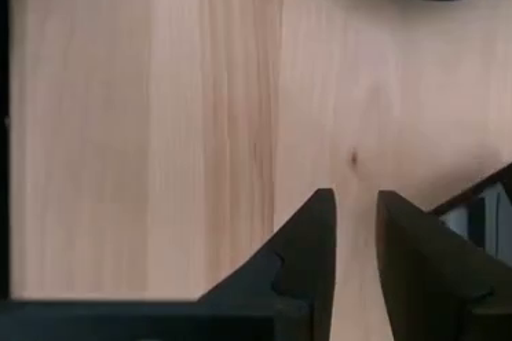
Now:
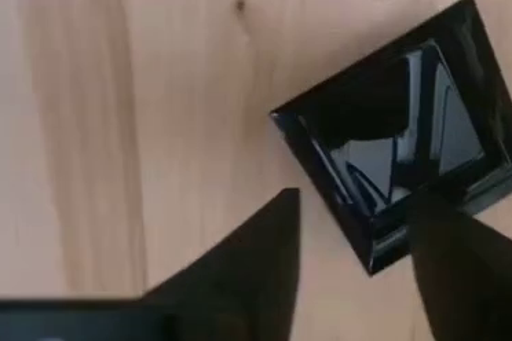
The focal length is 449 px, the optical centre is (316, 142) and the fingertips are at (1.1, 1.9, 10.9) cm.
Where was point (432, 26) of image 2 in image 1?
[499, 174]
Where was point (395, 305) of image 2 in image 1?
out of view
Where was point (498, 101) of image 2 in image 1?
out of view
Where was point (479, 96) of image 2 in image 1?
out of view
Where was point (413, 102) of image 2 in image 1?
[489, 228]
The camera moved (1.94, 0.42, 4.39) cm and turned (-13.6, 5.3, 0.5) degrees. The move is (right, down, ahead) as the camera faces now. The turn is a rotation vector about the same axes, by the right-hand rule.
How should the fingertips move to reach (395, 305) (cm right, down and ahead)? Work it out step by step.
Same point in image 1: out of view, so can't triangulate
Estimated depth ≈ 16.6 cm
Right of the camera = (x - centre x) * depth / focal length = (395 - 316) * 16.6 / 449 = 2.9 cm
Down from the camera = (y - centre y) * depth / focal length = (305 - 142) * 16.6 / 449 = 6.0 cm
From the fingertips = (right, down, depth) - fingertips = (2.9, 6.0, 16.6) - (1.1, 1.9, 10.9) = (1.8, 4.1, 5.7) cm
Between the fingers? no
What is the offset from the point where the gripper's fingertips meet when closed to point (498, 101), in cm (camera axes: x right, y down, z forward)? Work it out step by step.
Same point in image 1: out of view, so can't triangulate
Estimated depth ≈ 13.0 cm
Right of the camera = (x - centre x) * depth / focal length = (498 - 316) * 13.0 / 449 = 5.3 cm
Down from the camera = (y - centre y) * depth / focal length = (101 - 142) * 13.0 / 449 = -1.2 cm
From the fingertips = (right, down, depth) - fingertips = (5.3, -1.2, 13.0) - (1.1, 1.9, 10.9) = (4.2, -3.1, 2.1) cm
Between the fingers? no
